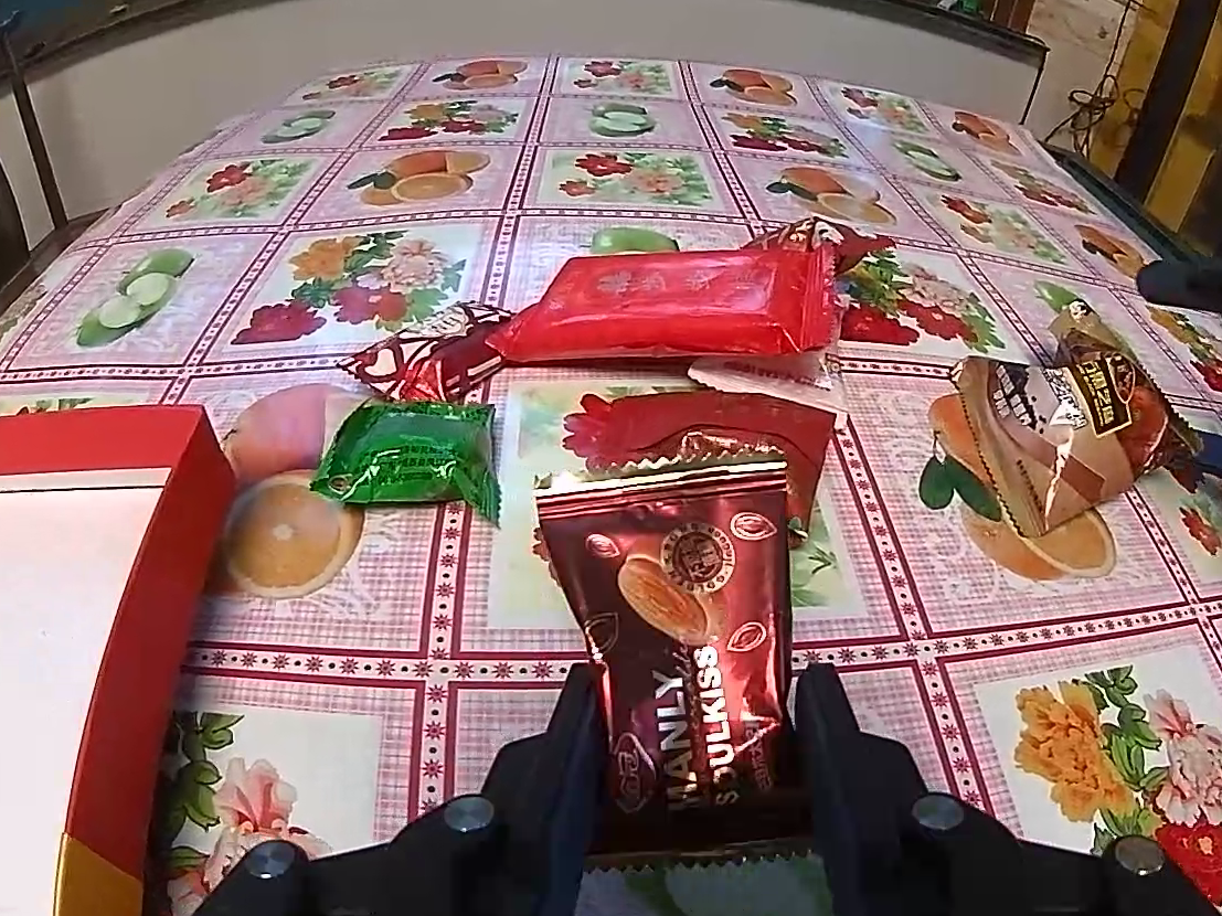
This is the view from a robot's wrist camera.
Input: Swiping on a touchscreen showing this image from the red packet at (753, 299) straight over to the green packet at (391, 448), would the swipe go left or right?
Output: left
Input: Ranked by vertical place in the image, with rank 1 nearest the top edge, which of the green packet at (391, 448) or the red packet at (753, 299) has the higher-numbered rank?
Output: the green packet
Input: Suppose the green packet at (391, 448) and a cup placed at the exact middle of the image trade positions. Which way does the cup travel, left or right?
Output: left
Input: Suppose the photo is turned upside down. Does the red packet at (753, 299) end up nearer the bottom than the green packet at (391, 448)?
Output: yes
